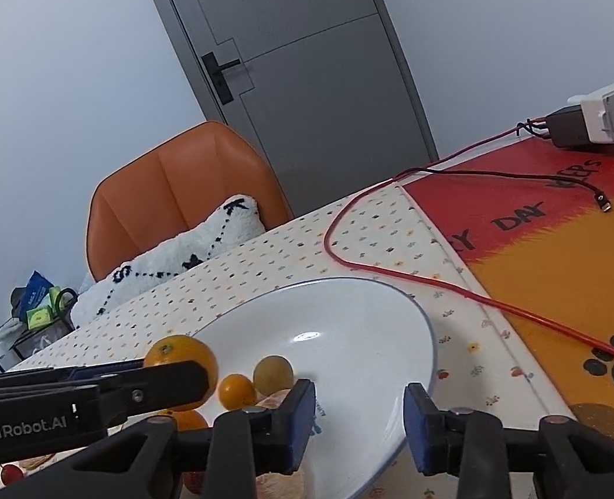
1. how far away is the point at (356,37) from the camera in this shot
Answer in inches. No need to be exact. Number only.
68
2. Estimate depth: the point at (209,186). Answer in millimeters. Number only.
988
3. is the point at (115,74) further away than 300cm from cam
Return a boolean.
false
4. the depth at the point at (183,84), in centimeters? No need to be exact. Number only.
174
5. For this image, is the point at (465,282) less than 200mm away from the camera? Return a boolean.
false
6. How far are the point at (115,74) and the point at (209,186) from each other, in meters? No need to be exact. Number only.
1.13
